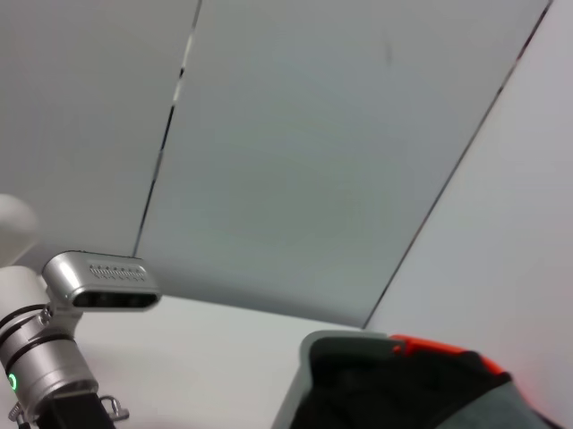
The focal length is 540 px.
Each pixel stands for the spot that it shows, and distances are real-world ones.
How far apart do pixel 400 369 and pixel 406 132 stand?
0.34 metres

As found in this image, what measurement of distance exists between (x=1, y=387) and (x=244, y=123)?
1.331 ft

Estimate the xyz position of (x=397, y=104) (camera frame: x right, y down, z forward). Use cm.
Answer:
(13.6, -14.6, 71.0)

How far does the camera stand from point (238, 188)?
751 millimetres

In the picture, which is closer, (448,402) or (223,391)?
(448,402)

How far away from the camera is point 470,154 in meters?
0.76

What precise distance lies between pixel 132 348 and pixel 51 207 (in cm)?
21.9

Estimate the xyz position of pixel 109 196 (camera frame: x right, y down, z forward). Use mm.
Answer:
(-245, -26, 730)

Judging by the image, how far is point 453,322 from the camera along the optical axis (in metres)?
0.75

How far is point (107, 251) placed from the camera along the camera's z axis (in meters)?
0.78

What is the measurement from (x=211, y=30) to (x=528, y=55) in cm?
39.1

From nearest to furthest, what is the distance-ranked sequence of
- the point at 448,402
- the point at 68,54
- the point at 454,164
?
1. the point at 448,402
2. the point at 68,54
3. the point at 454,164

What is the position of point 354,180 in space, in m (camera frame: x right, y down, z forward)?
(0.088, -0.050, 0.771)

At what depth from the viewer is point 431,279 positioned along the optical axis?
807 millimetres

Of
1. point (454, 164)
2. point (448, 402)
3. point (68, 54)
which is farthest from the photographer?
point (454, 164)

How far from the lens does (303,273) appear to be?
2.812ft

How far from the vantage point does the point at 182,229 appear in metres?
0.78

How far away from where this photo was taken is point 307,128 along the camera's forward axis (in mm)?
713

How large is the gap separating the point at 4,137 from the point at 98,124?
0.369 feet

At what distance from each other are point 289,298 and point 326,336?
1.135ft

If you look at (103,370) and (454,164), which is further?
(454,164)

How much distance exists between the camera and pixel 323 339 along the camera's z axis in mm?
534
